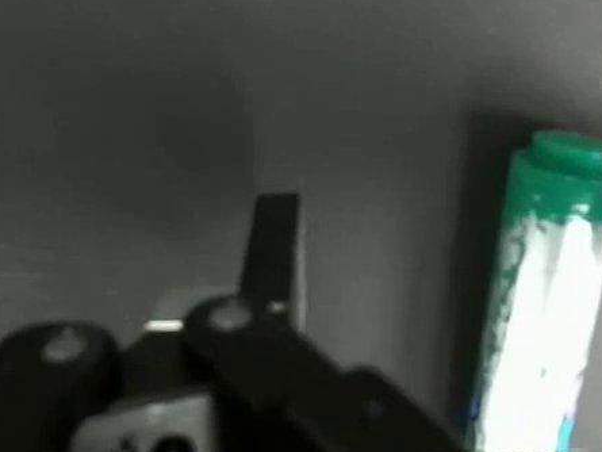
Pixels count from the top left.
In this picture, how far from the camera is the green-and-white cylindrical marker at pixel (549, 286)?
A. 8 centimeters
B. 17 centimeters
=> B
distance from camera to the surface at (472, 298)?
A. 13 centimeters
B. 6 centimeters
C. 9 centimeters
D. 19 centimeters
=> D
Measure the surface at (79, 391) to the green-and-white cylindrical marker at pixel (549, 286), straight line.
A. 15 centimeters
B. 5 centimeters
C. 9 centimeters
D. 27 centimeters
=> C
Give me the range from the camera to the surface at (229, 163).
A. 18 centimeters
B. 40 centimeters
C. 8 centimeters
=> A
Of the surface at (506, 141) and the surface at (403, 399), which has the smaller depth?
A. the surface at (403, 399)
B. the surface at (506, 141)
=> A
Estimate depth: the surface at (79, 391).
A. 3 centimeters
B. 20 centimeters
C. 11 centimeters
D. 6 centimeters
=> C
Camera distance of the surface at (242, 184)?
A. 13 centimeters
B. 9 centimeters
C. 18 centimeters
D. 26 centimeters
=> C
